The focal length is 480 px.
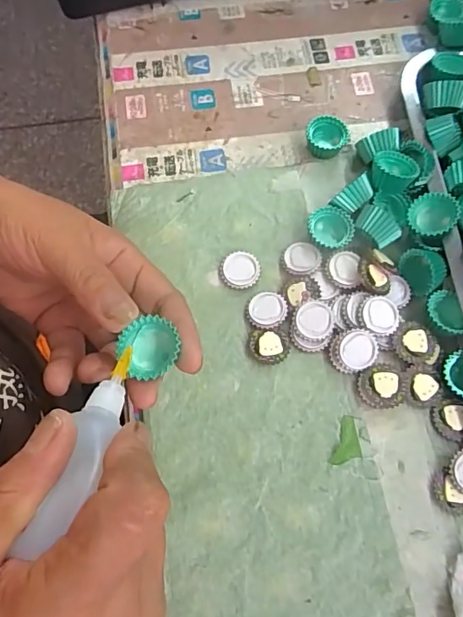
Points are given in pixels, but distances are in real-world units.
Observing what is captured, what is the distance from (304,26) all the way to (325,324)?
279mm

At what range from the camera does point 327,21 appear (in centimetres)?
42.7

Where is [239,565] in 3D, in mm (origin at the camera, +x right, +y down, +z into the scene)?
(5, 151, 284)

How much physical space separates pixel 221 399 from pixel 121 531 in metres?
0.166

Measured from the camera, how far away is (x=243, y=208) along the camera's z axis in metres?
0.362

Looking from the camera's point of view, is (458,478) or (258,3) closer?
(458,478)

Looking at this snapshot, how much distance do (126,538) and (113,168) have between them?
29.5cm

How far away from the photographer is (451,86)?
35.3 centimetres

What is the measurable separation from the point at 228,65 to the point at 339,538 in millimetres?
370

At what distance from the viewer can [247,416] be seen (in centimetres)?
31.4

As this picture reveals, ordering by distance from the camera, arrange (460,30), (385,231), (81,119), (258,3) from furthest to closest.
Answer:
(81,119) → (258,3) → (460,30) → (385,231)

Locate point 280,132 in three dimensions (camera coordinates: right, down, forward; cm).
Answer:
(3.9, -14.2, 38.8)

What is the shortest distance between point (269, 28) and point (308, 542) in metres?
0.409

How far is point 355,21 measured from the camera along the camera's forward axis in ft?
1.405

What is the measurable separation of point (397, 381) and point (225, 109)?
0.825ft

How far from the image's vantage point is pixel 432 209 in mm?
338

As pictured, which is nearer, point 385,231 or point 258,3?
point 385,231

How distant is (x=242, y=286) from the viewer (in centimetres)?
33.9

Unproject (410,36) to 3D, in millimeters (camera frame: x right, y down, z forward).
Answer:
(156, -237, 421)

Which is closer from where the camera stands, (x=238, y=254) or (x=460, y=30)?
(x=238, y=254)

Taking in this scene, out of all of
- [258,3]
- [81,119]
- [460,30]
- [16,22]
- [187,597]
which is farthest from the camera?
[16,22]

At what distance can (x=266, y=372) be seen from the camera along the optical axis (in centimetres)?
32.3

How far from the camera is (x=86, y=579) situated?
15.0cm
